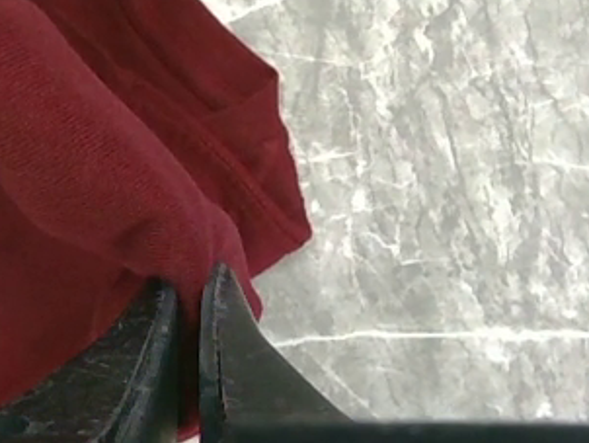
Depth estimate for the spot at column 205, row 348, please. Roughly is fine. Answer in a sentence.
Relative to the camera, the spot at column 205, row 348 sits at a depth of 10 centimetres.

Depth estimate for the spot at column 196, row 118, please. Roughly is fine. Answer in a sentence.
Relative to the camera, the spot at column 196, row 118 sits at a depth of 29 centimetres.

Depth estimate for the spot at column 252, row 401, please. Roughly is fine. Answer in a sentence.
Relative to the camera, the spot at column 252, row 401 sits at a depth of 8 centimetres.

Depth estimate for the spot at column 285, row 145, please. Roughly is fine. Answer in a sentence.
Relative to the camera, the spot at column 285, row 145 sits at a depth of 30 centimetres.

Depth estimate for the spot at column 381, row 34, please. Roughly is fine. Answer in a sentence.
Relative to the camera, the spot at column 381, row 34 sits at a depth of 30 centimetres.

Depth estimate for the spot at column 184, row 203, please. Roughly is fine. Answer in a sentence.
Relative to the camera, the spot at column 184, row 203 sits at a depth of 14 centimetres.

